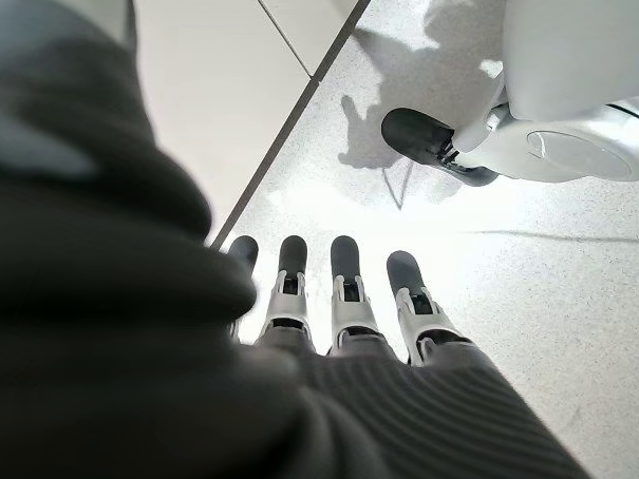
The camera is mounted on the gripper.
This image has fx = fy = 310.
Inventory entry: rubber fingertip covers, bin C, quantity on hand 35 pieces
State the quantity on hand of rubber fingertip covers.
There are 35 pieces on hand.
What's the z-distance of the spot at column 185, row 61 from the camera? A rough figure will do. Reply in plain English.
The image puts the spot at column 185, row 61 at a depth of 25 cm.
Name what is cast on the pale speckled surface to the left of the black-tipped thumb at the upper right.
A grey shadow
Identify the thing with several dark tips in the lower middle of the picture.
A robotic hand's fingers
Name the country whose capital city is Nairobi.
Nairobi is the capital of Kenya.
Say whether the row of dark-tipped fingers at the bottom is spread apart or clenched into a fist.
The fingers are extended and slightly spread apart.
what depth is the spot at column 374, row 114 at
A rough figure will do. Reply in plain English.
In camera coordinates, the spot at column 374, row 114 has a depth of 52 cm.
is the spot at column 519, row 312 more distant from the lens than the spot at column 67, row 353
Yes
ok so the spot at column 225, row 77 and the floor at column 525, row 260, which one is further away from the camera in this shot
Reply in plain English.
Of the spot at column 225, row 77 and the floor at column 525, row 260, the camera is farther from the floor at column 525, row 260.
